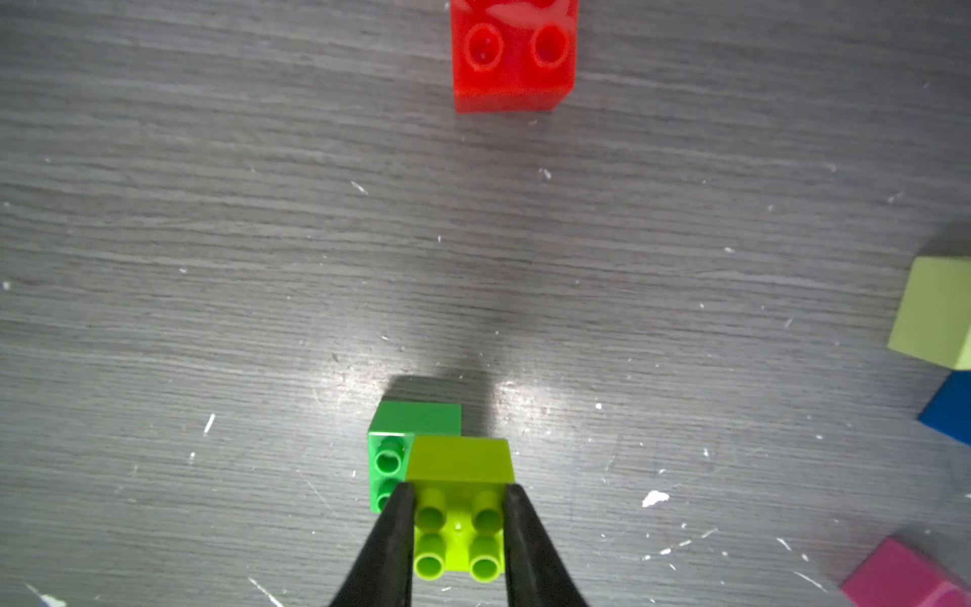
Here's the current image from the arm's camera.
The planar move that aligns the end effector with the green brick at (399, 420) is 25mm left and 1mm up.
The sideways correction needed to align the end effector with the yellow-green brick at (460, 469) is 3mm left.
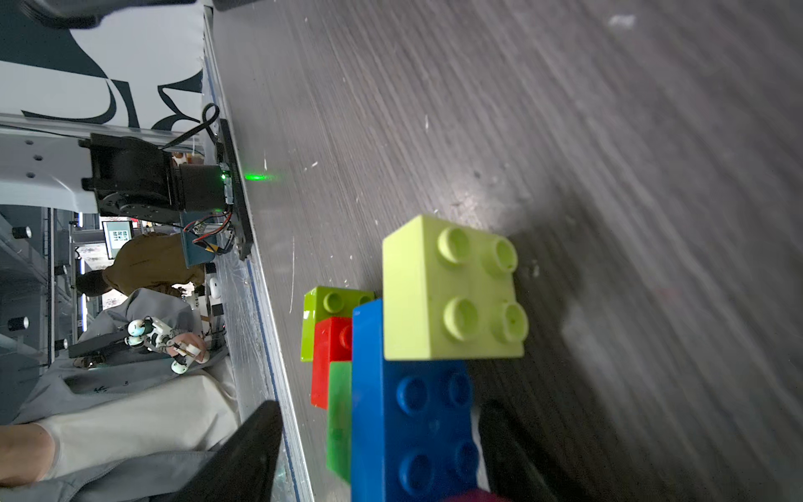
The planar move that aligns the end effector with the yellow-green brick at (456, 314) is 15mm right and 48mm up.
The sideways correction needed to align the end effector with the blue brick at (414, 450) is 7mm right.
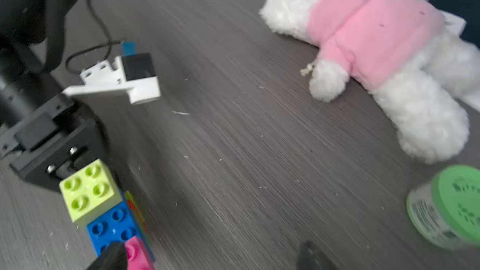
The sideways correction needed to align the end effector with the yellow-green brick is 92mm left.
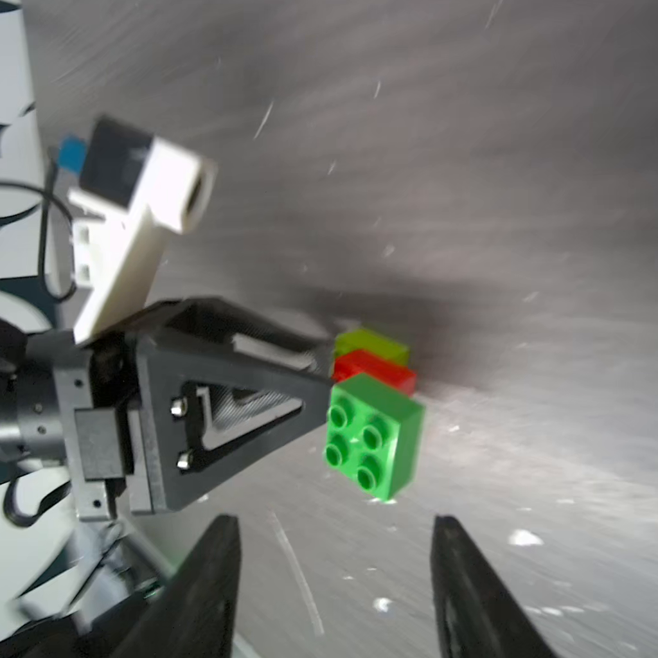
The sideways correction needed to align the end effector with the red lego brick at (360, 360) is 6mm right.
